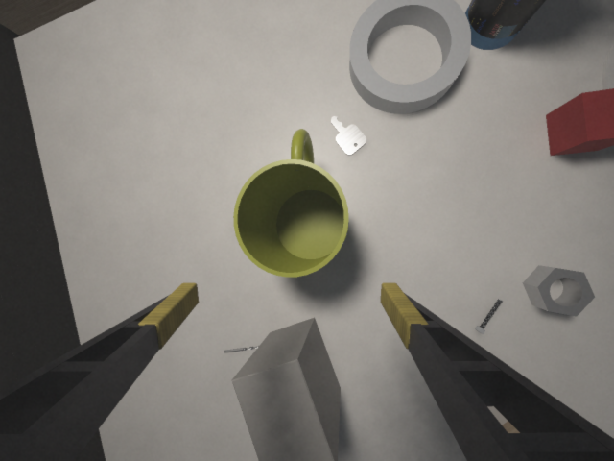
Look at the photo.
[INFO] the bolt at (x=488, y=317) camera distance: 25.0cm
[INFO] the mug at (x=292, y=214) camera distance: 28.3cm
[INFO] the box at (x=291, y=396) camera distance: 18.4cm
